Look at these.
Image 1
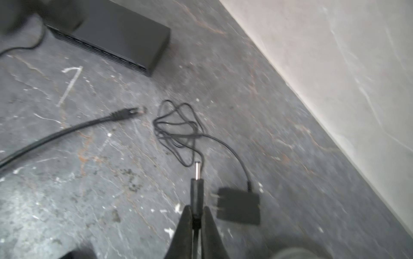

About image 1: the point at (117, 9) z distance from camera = 10.1 inches
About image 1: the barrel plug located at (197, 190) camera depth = 3.4 inches
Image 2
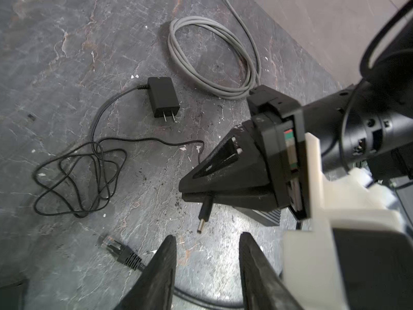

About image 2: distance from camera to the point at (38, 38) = 8.8 inches
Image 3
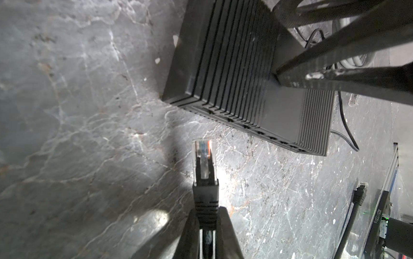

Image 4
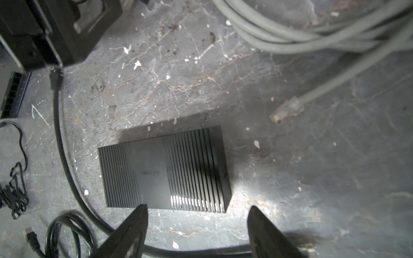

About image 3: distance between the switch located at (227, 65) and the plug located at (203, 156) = 1.7 inches
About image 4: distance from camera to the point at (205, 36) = 5.5 inches
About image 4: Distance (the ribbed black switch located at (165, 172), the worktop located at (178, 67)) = 4.0 inches
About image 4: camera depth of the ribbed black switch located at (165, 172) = 5.3 inches
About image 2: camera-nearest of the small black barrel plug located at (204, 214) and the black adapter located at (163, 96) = The small black barrel plug
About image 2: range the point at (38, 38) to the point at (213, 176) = 11.4 inches
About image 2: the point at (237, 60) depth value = 14.9 inches
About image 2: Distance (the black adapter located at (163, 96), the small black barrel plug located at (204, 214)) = 6.9 inches
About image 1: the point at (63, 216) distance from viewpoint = 6.0 inches
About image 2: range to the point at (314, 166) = 3.9 inches
